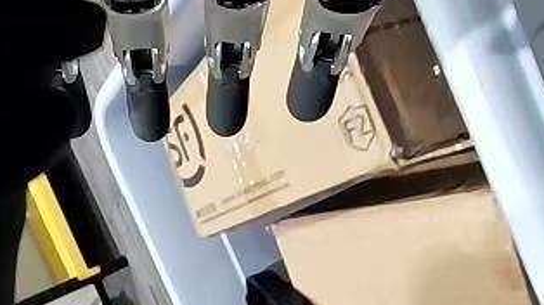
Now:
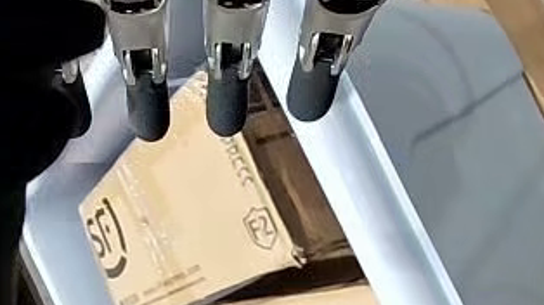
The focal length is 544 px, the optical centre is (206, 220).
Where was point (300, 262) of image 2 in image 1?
[398, 164]
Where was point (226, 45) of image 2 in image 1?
on the gripper
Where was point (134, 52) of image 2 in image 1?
on the gripper
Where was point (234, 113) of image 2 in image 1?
on the gripper
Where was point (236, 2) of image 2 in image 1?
on the gripper
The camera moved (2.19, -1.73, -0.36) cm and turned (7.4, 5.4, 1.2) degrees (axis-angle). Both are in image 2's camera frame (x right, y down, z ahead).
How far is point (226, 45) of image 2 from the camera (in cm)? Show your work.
Match in image 1: it moves with the camera, so can't triangulate
Estimated depth: about 14.5 cm
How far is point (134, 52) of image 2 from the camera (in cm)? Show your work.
Match in image 1: it moves with the camera, so can't triangulate
Estimated depth: about 14.2 cm
